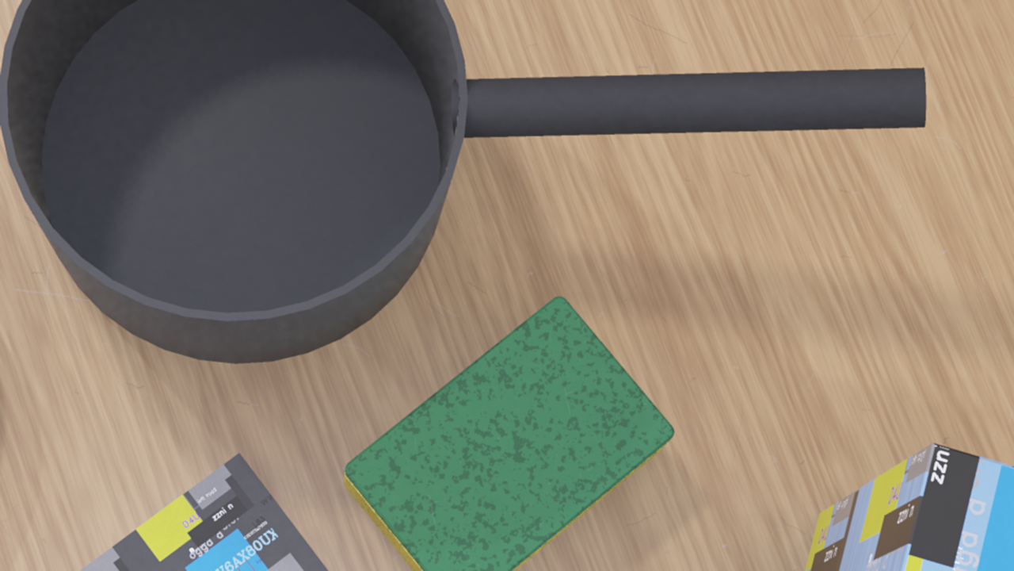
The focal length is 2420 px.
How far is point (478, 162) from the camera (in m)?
0.982
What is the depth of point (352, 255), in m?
0.965
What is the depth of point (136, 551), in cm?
90.2
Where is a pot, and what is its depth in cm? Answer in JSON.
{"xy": [310, 150], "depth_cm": 97.3}
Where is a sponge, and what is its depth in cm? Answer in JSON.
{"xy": [508, 450], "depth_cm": 91.9}
